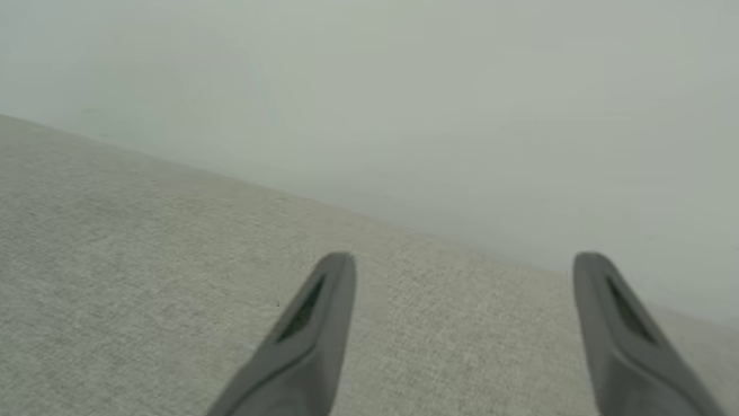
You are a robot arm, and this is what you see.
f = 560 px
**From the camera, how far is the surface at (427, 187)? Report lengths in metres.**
Approx. 0.547 metres.

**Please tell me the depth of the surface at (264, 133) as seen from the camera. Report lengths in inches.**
Approx. 24.8 inches.

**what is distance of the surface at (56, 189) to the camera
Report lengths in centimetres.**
Approx. 35.5 centimetres.

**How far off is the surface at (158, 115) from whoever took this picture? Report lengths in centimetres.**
Approx. 70.4 centimetres.

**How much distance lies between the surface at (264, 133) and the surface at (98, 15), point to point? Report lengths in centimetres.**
Approx. 25.4 centimetres.

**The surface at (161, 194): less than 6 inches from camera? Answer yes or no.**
No.

